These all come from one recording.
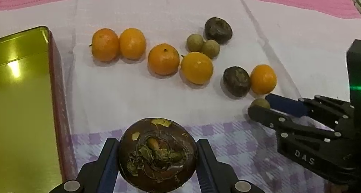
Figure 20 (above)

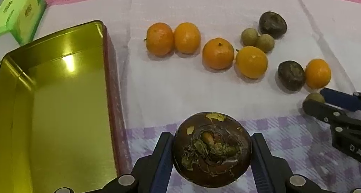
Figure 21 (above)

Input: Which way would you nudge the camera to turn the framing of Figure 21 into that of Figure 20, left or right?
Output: Right
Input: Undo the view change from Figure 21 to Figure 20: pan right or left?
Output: Left
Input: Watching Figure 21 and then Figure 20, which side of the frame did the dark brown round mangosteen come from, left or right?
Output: Right
